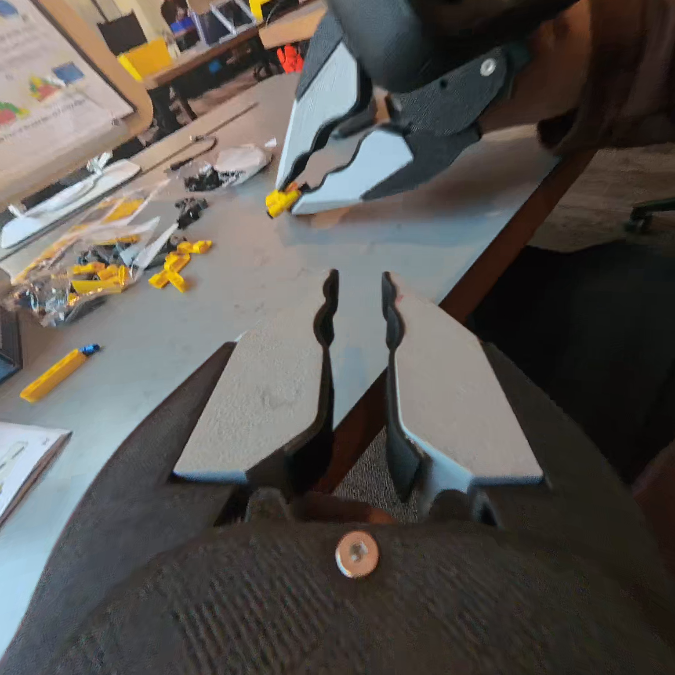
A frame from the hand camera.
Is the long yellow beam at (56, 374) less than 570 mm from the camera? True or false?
true
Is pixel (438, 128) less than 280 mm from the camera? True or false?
true
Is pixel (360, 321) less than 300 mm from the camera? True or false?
true
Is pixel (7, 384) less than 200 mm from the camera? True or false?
false
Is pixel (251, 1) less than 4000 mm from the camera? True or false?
true
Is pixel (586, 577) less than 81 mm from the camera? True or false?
true
